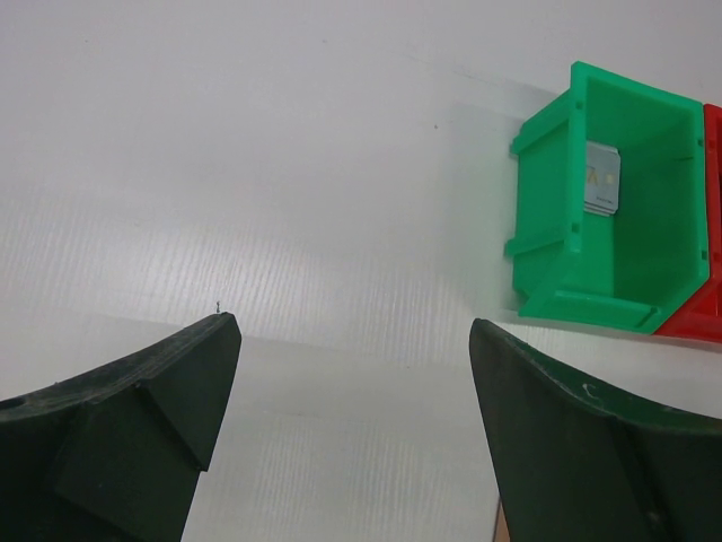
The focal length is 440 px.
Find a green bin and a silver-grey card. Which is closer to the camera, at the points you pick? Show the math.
Green bin: at (564, 244), depth ≈ 28.9 cm
Silver-grey card: at (601, 181), depth ≈ 38.7 cm
Compare the depths: 28.9 < 38.7
Answer: green bin
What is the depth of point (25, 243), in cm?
27.1
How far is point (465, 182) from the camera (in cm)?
36.1
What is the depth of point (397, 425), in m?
0.315
